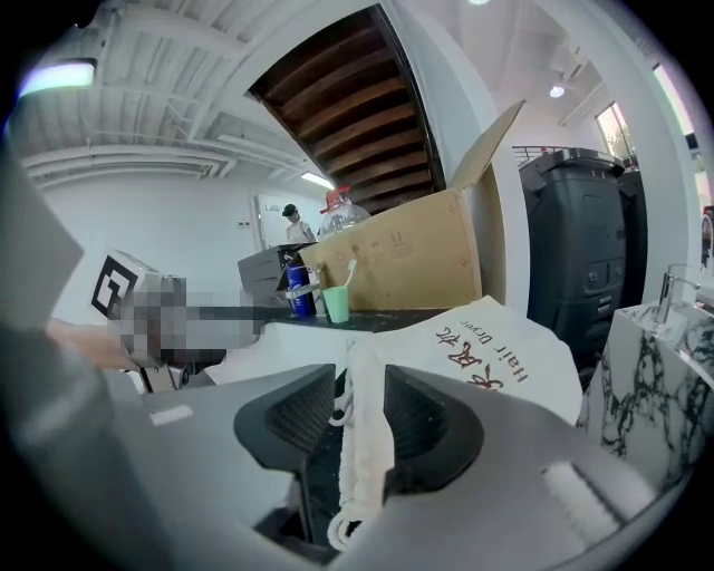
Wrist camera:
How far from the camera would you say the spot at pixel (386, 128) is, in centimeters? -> Somewhere near 132.4 cm.
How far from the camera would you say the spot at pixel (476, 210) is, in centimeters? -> Somewhere near 71.8 cm.
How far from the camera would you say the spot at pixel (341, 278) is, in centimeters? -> Somewhere near 52.3 cm.
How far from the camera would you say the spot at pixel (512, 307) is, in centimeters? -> Somewhere near 48.5 cm.
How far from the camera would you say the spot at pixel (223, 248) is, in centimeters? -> Somewhere near 193.6 cm.
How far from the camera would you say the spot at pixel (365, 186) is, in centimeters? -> Somewhere near 213.1 cm.
